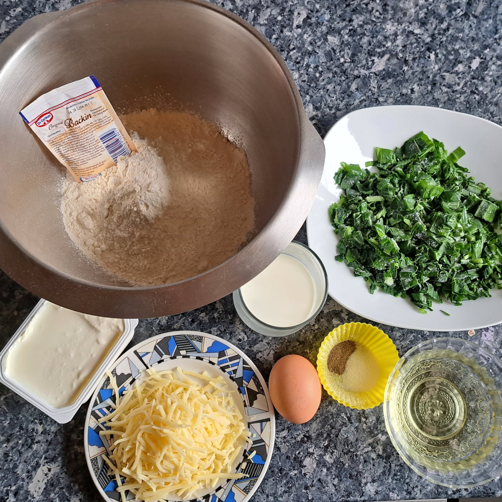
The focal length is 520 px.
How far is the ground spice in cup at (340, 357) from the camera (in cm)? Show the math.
Edges: (348, 340), (331, 372)
Real size ≈ 3.3 cm
Size in the image = sqrt((348 - 331)^2 + (372 - 340)^2) = 36 px
Depth = focal length * real size / size in the image = 520 * 3.3 / 36 = 47.7 cm
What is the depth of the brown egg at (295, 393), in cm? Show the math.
Edges: (295, 354), (295, 424)
Real size ≈ 5.7 cm
Size in the image = 424 - 354 = 70 px
Depth = focal length * real size / size in the image = 520 * 5.7 / 70 = 42.3 cm
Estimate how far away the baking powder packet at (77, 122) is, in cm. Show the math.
Edges: (52, 89), (108, 167)
Real size ≈ 7.1 cm
Size in the image = sqrt((108 - 52)^2 + (167 - 89)^2) = 96 px
Depth = focal length * real size / size in the image = 520 * 7.1 / 96 = 38.5 cm
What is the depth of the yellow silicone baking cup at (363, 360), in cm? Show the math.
Edges: (357, 321), (357, 409)
Real size ≈ 7.7 cm
Size in the image = 409 - 321 = 88 px
Depth = focal length * real size / size in the image = 520 * 7.7 / 88 = 45.5 cm
